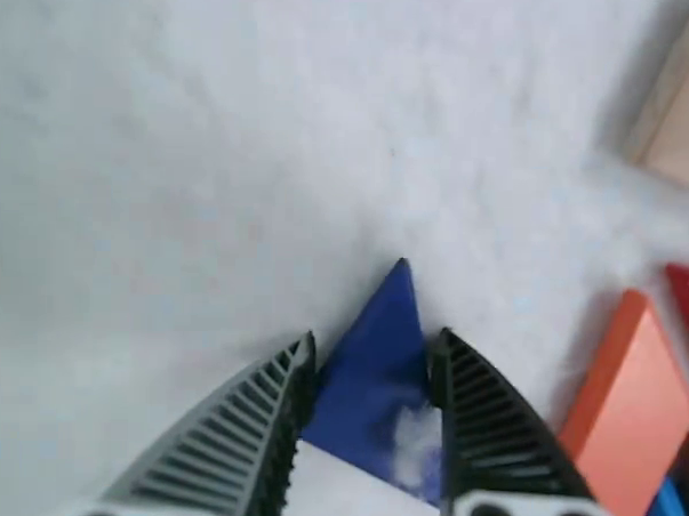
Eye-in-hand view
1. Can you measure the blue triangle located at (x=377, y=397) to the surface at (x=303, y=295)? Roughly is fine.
0.03 m
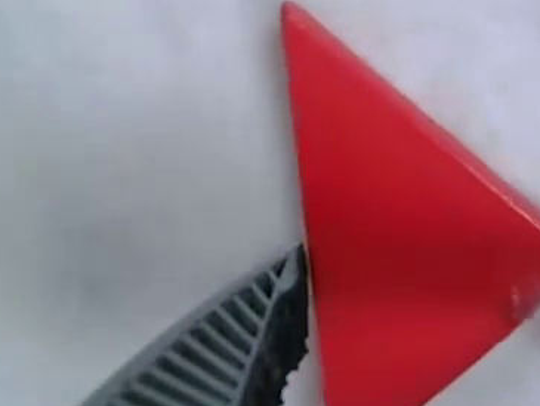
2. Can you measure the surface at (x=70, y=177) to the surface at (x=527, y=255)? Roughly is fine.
0.08 m
